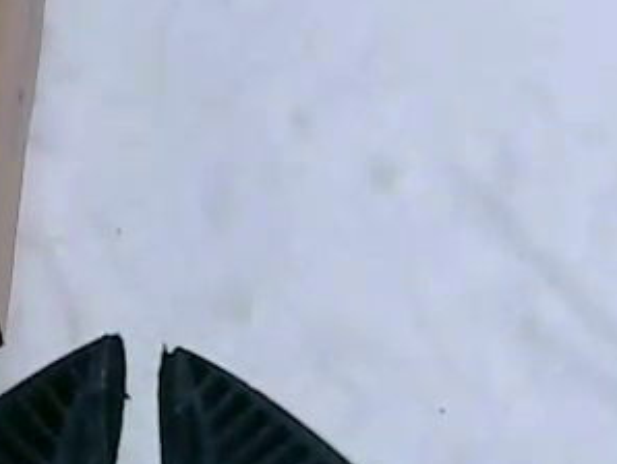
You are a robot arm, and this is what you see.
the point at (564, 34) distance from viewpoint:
25.9 centimeters
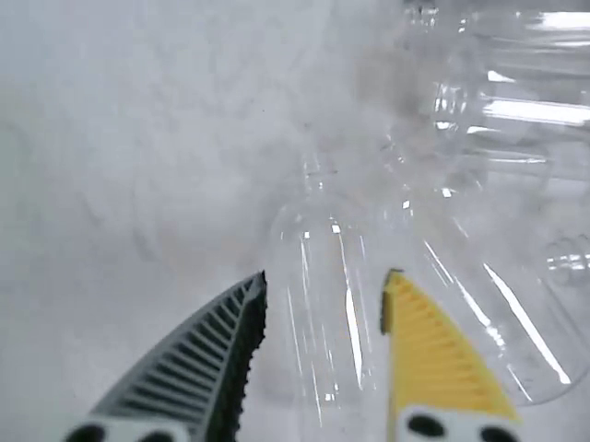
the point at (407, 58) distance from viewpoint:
18.4 centimeters
